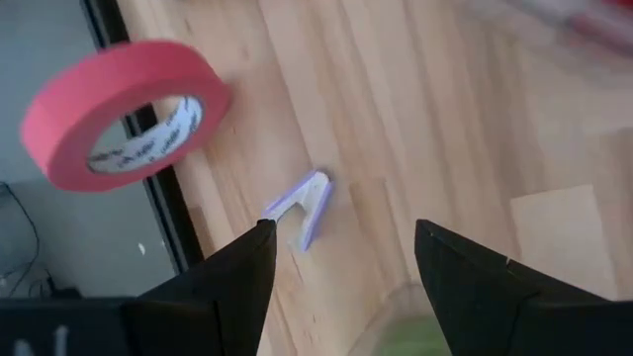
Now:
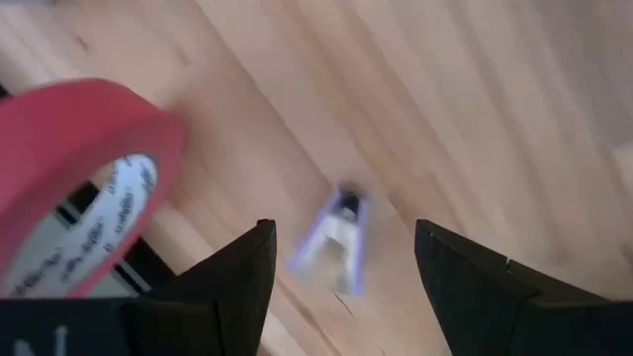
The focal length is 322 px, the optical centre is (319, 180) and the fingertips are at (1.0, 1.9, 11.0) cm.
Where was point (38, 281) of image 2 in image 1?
[106, 159]
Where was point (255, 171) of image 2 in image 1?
[265, 142]
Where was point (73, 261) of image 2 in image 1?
[128, 158]
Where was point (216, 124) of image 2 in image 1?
[251, 102]
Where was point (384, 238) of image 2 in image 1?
[339, 218]
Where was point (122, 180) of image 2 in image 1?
[177, 118]
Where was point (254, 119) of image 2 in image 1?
[276, 105]
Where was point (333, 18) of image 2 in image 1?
[344, 52]
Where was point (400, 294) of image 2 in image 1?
[338, 266]
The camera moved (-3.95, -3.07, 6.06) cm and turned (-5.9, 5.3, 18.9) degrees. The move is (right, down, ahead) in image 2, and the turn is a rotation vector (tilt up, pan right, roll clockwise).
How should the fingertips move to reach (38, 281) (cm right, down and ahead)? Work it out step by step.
Same point in image 1: (106, 159)
Lens distortion: small
Corrected for the turn = (106, 159) rotated by (5.9, -5.3, -18.9) degrees = (60, 204)
Disparity in y = 204 - 281 = -77 px
Pixels from centre = 204 - 180 = 24 px
Depth = (focal length * move down - pixels from centre * move ahead) / disparity = (322 * (-3.07) - 24 * 6.06) / (-77) = (-988.54 - 145.44) / (-77) = -1133.98 / (-77) = 14.7 cm
Right of the camera: about -13.0 cm
Down from the camera: about 4.7 cm
From the fingertips = (right, down, depth) - fingertips = (-13.0, 4.7, 14.7) - (1.0, 1.9, 11.0) = (-14.0, 2.8, 3.7) cm
Between the fingers? no
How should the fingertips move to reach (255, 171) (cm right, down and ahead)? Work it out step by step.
Same point in image 1: (265, 142)
Lens distortion: small
Corrected for the turn = (265, 142) rotated by (5.9, -5.3, -18.9) degrees = (218, 133)
Disparity in y = 133 - 171 = -38 px
Pixels from centre = 133 - 180 = -47 px
Depth = (focal length * move down - pixels from centre * move ahead) / disparity = (322 * (-3.07) - (-47) * 6.06) / (-38) = (-988.54 - (-284.82)) / (-38) = -703.72 / (-38) = 18.5 cm
Right of the camera = (x - centre x) * depth / focal length = (255 - 319) * 18.5 / 322 = -3.7 cm
Down from the camera = (y - centre y) * depth / focal length = (171 - 180) * 18.5 / 322 = -0.5 cm
From the fingertips = (right, down, depth) - fingertips = (-3.7, -0.5, 18.5) - (1.0, 1.9, 11.0) = (-4.7, -2.4, 7.5) cm
Between the fingers? no
